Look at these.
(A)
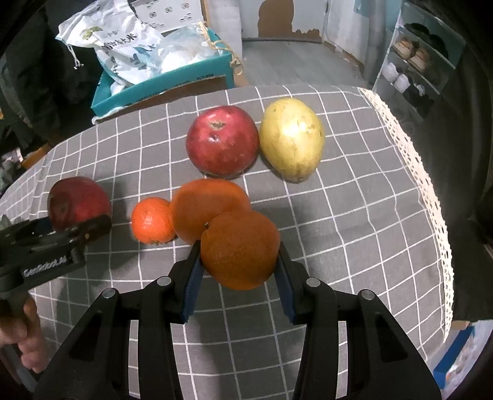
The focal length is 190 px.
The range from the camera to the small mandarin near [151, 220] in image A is 146 millimetres.
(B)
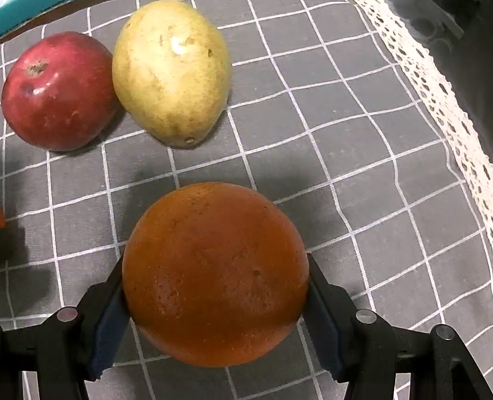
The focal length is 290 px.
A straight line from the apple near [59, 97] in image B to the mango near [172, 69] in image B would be 59 millimetres long.
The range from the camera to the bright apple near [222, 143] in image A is 152 millimetres.
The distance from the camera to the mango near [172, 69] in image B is 117 millimetres.
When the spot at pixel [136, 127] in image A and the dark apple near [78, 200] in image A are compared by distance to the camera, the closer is the dark apple near [78, 200] in image A.
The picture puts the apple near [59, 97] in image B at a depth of 114 millimetres.
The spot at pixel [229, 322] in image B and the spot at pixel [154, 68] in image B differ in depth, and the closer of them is the spot at pixel [229, 322] in image B.
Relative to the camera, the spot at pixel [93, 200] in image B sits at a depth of 151 millimetres.
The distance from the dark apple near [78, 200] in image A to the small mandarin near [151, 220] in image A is 73 millimetres.
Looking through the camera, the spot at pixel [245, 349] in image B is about 84 millimetres away.
